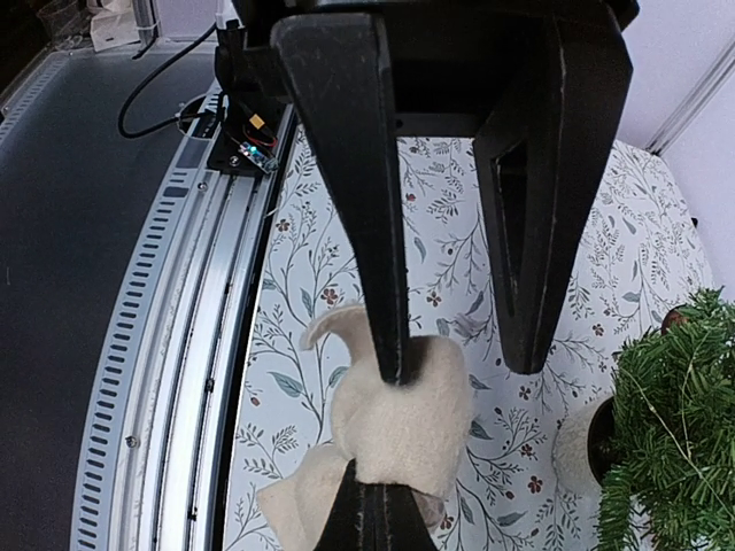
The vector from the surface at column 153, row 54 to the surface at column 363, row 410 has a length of six hundred eighty-five millimetres.
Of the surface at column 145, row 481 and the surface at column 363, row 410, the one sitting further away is the surface at column 145, row 481.
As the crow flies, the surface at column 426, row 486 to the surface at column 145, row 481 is three hundred two millimetres.
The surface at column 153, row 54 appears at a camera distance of five hundred fourteen millimetres.
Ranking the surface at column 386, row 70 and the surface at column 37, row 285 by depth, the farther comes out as the surface at column 37, row 285.
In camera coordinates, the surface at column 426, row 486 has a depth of seventy-four millimetres.
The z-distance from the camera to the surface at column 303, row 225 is four hundred three millimetres.
